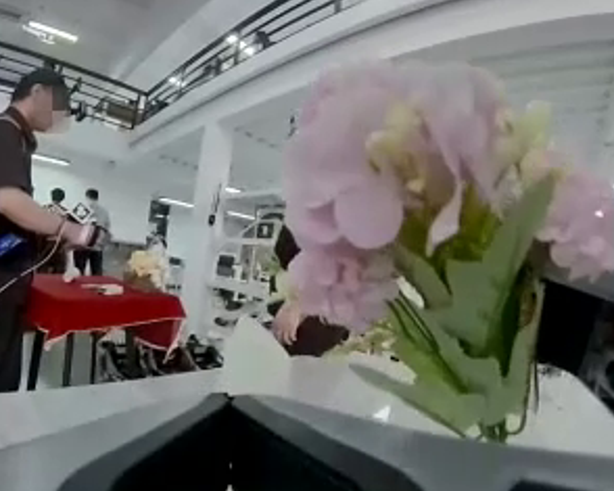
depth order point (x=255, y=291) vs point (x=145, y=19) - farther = Point (x=145, y=19)
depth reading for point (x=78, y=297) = 3.4 feet
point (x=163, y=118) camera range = 11.5 feet
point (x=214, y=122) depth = 9.6 feet
